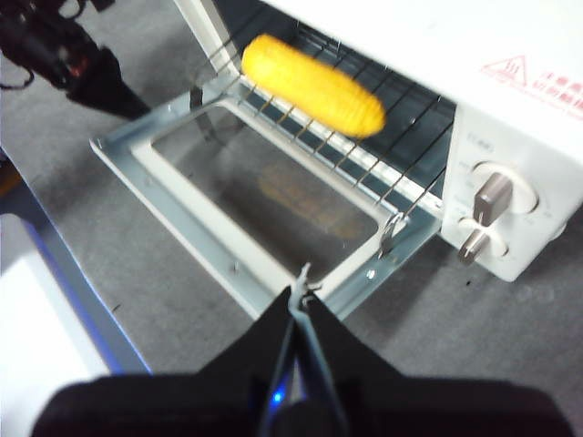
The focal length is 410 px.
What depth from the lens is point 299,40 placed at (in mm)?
470

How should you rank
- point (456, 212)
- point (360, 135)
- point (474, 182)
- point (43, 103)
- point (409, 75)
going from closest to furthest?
point (409, 75) < point (474, 182) < point (456, 212) < point (360, 135) < point (43, 103)

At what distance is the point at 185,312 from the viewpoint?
401 millimetres

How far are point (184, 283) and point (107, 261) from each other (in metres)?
0.099

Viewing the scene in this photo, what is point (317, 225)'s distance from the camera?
40.4cm

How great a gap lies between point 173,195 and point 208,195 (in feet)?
0.182

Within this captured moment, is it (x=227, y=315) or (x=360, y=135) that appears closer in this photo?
(x=360, y=135)

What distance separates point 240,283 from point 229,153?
0.193 metres

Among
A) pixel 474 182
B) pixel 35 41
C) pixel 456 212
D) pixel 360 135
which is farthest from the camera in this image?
pixel 35 41

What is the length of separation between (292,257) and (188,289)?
0.111 metres

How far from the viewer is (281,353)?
0.089 metres

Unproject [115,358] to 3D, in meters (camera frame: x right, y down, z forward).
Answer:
(-0.178, 0.137, 0.400)

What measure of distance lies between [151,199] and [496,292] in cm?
31.6

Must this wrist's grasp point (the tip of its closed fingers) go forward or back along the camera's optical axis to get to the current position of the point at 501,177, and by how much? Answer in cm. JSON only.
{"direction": "forward", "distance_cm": 7.7}

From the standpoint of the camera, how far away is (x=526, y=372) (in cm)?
31.6

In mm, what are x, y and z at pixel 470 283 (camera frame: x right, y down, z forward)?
(146, 57, 351)

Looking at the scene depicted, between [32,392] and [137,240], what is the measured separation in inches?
6.96

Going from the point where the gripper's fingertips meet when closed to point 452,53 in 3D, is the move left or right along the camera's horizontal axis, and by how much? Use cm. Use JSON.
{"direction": "right", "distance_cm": 7.6}

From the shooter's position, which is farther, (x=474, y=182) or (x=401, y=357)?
(x=401, y=357)

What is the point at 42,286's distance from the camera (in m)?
0.453

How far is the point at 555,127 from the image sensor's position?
0.176 meters

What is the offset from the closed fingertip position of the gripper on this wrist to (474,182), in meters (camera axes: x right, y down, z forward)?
(0.101, -0.046, 0.104)

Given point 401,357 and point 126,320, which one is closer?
point 401,357

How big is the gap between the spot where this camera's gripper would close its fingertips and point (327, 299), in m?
0.203

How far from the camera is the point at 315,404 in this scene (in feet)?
0.224

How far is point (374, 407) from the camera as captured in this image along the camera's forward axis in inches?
2.08

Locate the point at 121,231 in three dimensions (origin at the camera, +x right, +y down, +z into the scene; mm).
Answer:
(-196, 16, 456)
